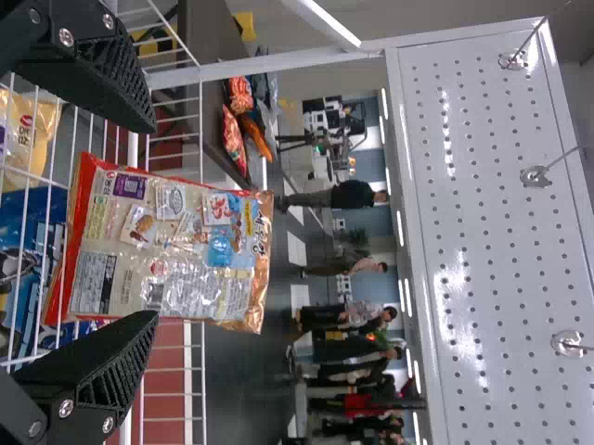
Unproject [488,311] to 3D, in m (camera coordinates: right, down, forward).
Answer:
(0.195, 0.095, 0.379)

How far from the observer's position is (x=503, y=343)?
0.371 metres

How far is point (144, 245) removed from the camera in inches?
14.51

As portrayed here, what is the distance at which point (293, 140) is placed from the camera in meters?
2.373

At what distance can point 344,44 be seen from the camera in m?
0.440

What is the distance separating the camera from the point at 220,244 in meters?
0.401

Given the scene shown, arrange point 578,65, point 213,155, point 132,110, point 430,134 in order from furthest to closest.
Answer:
point 578,65 → point 213,155 → point 430,134 → point 132,110

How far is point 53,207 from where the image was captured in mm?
417

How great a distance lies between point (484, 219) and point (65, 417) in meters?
0.402

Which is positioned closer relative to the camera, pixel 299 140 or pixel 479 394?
pixel 479 394

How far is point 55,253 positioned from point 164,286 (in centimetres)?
14.7

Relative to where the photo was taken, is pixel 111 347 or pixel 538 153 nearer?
pixel 111 347

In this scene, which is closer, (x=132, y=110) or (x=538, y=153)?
(x=132, y=110)

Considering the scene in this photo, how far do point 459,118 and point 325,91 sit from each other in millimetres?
2045

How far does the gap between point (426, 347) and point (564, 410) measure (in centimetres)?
13.7

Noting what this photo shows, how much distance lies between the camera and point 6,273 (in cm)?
39.1

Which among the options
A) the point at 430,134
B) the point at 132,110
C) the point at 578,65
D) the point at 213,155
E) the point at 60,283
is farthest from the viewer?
the point at 578,65

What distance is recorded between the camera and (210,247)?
1.298ft

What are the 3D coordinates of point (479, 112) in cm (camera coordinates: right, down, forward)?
(20.5, -12.4, 41.7)

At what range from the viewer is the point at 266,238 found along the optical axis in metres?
0.437

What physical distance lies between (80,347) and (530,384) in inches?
15.74

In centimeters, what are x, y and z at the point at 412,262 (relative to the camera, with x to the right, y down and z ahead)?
(12.1, 4.6, 39.7)

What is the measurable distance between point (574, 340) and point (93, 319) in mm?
474
